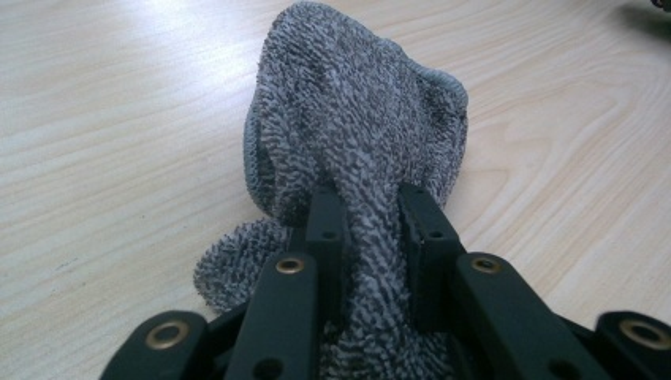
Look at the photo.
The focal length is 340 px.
What distance separates the spot at pixel 605,148 from the grey cloth @ 356,119?

17.4 cm.

I need the actual distance from the spot at pixel 34,75 to the spot at pixel 649,46, not the on-screen one.

41.7 cm.

At what distance from the camera does the grey cloth @ 356,119 appear?

9.6 cm.

Compute the depth of the spot at pixel 214,140 in camera coordinates.

16.3 cm.

At what distance from the camera does the spot at pixel 649,46 appear?

26.9 cm.

